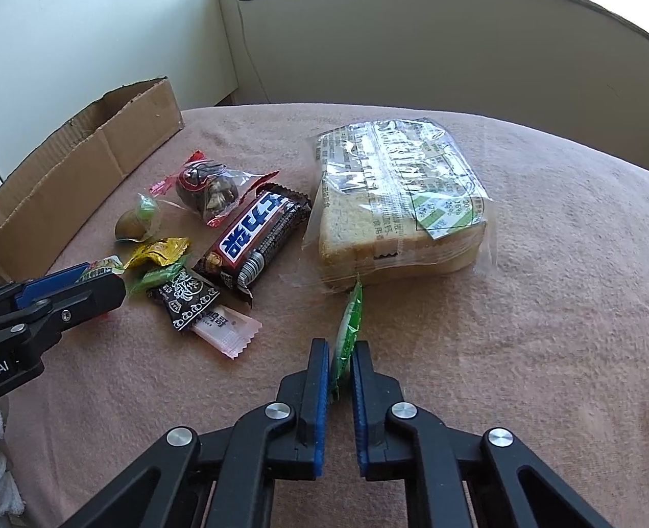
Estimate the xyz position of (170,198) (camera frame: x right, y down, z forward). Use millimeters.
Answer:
(-119, -51, 219)

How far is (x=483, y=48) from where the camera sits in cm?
46.8

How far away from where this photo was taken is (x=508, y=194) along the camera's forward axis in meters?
0.181

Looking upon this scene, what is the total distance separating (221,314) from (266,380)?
40mm

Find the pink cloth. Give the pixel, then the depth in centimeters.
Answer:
(563,304), 12.6 centimeters

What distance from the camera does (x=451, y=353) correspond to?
123mm

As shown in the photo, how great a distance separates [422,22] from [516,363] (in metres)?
0.650

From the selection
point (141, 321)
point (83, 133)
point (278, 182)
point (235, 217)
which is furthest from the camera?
point (83, 133)

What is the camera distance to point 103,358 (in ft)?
0.448

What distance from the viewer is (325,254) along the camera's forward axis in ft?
0.436

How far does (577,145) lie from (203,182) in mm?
325

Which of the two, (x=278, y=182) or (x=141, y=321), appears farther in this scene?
(x=278, y=182)

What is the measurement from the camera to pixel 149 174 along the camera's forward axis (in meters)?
0.249

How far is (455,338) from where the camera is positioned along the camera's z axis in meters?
0.127

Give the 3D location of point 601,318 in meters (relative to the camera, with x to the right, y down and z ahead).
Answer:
(0.145, 0.028, 0.116)

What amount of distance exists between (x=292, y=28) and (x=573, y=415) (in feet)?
2.532

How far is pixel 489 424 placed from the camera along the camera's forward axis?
10.0 centimetres

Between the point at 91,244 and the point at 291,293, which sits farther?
the point at 91,244
